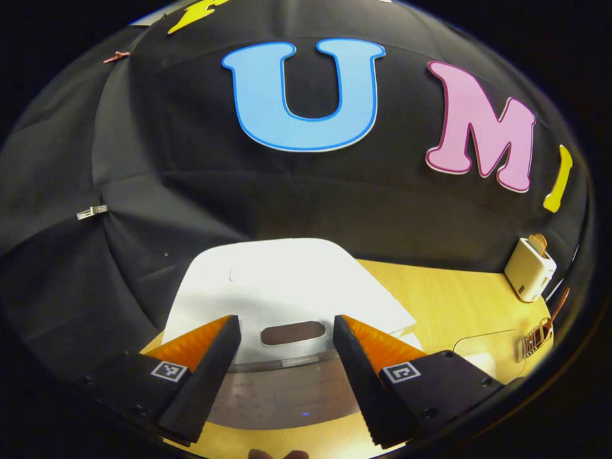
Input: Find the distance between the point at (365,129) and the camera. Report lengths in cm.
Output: Depth: 32.9 centimeters.
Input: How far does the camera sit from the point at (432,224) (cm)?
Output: About 43.7 centimeters from the camera.
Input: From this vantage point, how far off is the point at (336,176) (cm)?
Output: 41.3 centimeters, roughly.
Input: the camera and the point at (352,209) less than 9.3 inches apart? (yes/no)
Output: No.
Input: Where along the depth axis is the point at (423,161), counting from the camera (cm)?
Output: The point at (423,161) sits about 34.4 centimeters away.
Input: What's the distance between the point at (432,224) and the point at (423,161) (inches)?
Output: The distance is about 7.2 inches.
